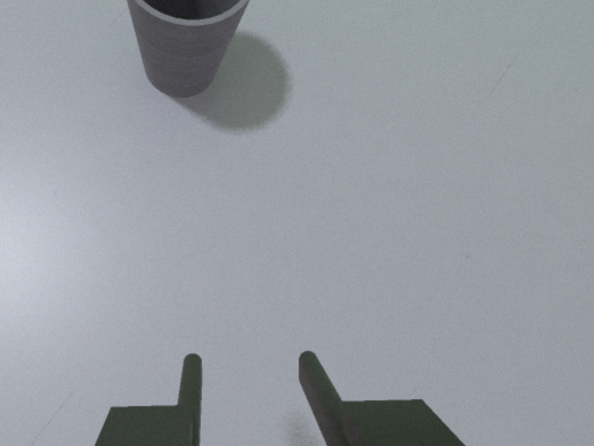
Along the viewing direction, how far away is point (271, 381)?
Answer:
Approx. 362 mm.
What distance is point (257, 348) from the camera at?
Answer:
Approx. 364 mm.
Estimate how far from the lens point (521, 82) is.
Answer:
Approx. 446 mm.
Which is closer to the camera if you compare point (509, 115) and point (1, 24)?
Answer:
Point (1, 24).
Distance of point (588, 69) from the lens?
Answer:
Approx. 461 mm.
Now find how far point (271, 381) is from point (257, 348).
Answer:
Approx. 21 mm.
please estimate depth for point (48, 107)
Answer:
Approx. 362 mm.
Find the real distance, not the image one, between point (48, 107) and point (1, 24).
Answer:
Approx. 66 mm.
